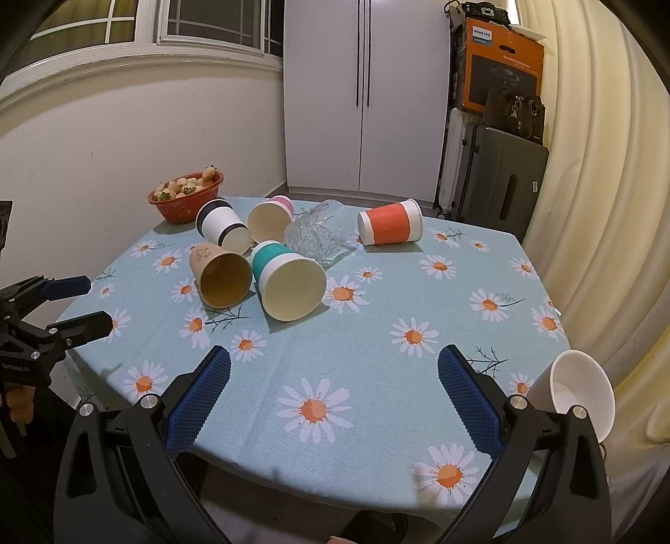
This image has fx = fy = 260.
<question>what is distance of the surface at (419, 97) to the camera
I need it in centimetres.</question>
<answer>116 centimeters</answer>
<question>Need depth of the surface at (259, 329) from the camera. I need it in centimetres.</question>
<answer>28 centimeters</answer>
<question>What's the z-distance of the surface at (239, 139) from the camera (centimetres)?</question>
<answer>112 centimeters</answer>
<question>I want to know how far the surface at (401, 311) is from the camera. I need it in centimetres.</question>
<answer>30 centimeters</answer>
